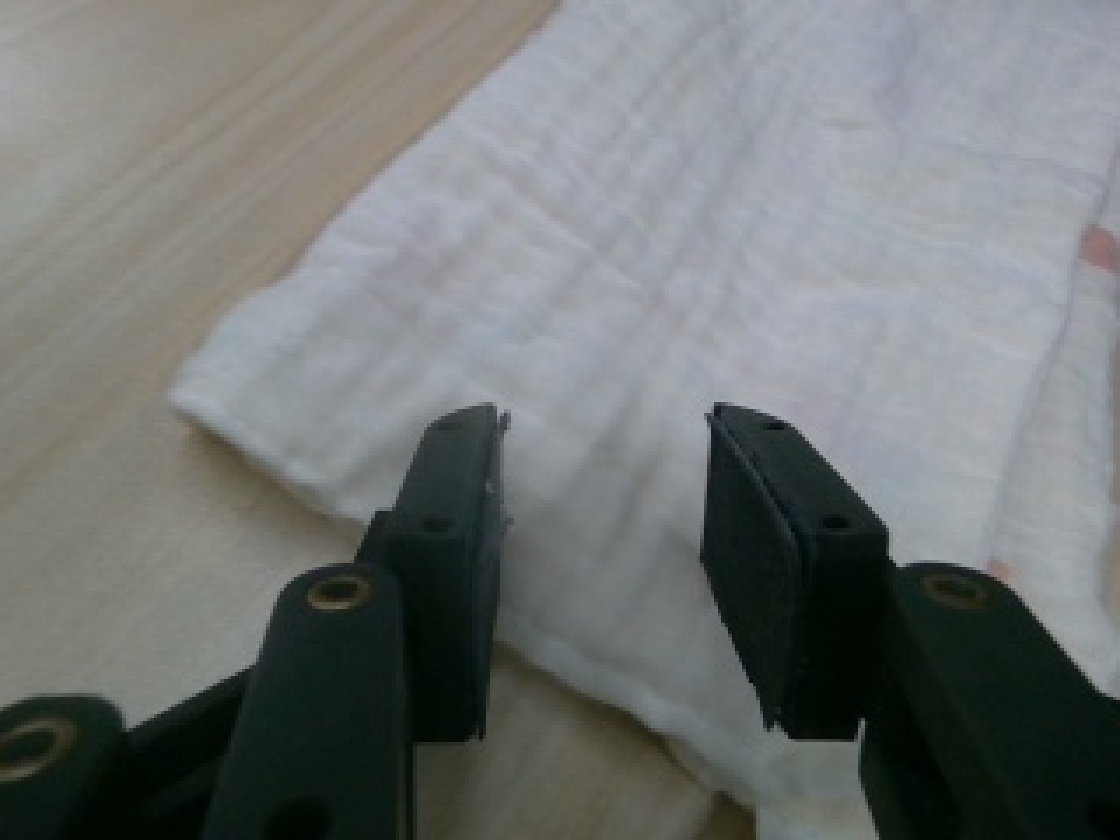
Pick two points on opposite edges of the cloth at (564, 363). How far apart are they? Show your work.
Real size ≈ 17.1 cm
Endpoints: (225, 320), (1106, 434)
Size in pixels = √((1106 − 225)² + (434 − 320)²) = 888 px
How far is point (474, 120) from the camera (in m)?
0.160
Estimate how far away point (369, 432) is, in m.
0.124
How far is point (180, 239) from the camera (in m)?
0.135
